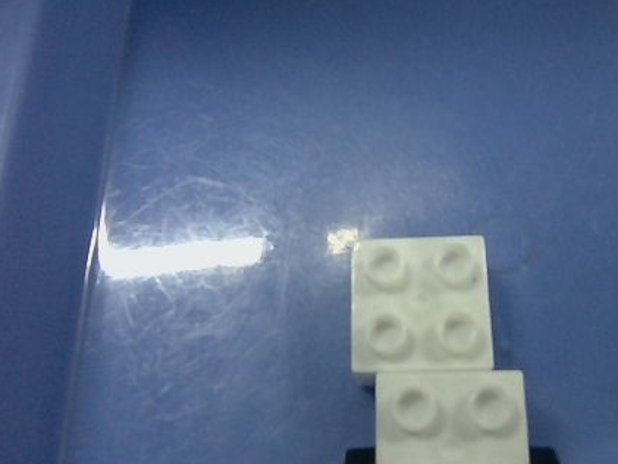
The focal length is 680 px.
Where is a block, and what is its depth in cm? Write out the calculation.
Location: (452, 454)
Opposite edges: (375, 452), (527, 449)
Span in pixels = √((527 - 375)² + (452 - 449)²) = 152 px
Physical span ≈ 3.2 cm
Distance = focal length × physical span / span in pixels = 680 × 3.2 / 152 = 14.3 cm
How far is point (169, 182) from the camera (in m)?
0.190
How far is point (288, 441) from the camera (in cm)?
16.5
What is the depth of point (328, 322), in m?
0.175
